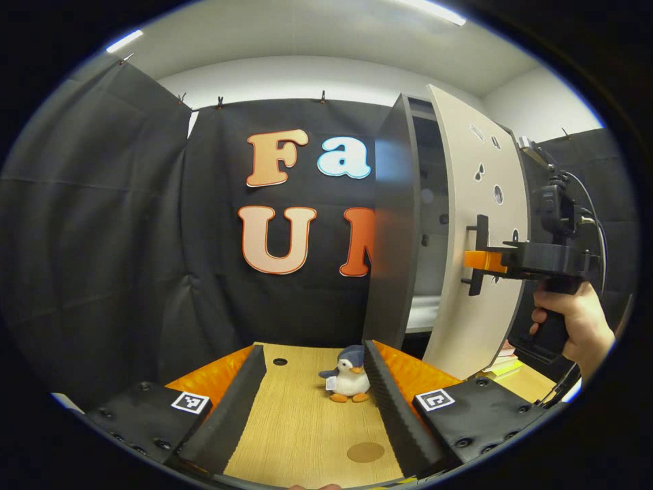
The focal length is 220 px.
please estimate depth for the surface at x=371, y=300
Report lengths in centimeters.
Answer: 70.0 cm.
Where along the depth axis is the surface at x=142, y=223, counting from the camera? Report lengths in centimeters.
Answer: 60.7 cm.
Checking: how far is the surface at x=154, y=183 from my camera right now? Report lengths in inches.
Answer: 25.9 in.
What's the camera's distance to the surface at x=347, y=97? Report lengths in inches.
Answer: 37.7 in.
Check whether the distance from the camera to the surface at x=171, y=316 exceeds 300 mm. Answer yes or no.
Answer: Yes.
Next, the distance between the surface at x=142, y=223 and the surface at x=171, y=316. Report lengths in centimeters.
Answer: 45.4 cm.
